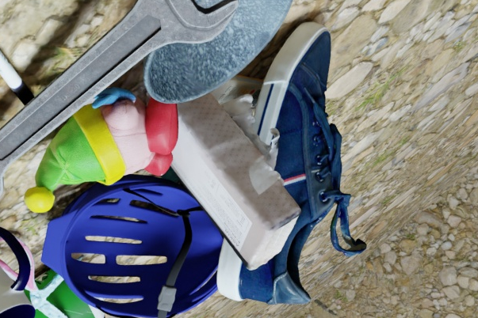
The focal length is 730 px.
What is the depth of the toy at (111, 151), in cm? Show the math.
Endpoints: (25, 192), (176, 144)
Real size: about 13.2 cm
Apparent size = sqrt((176 - 25)^2 + (192 - 144)^2) = 158 px
Depth = focal length * real size / apparent size = 730 * 13.2 / 158 = 61.0 cm
